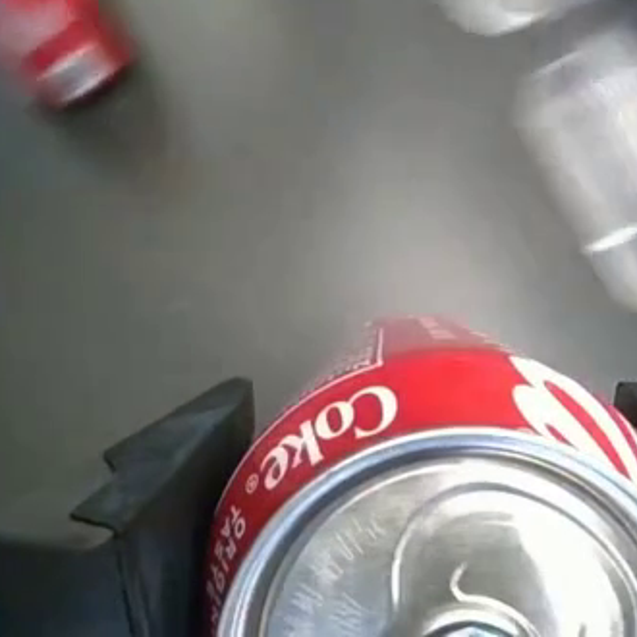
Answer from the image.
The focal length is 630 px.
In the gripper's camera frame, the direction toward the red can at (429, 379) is up.
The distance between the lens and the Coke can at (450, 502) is 6.6 centimeters.
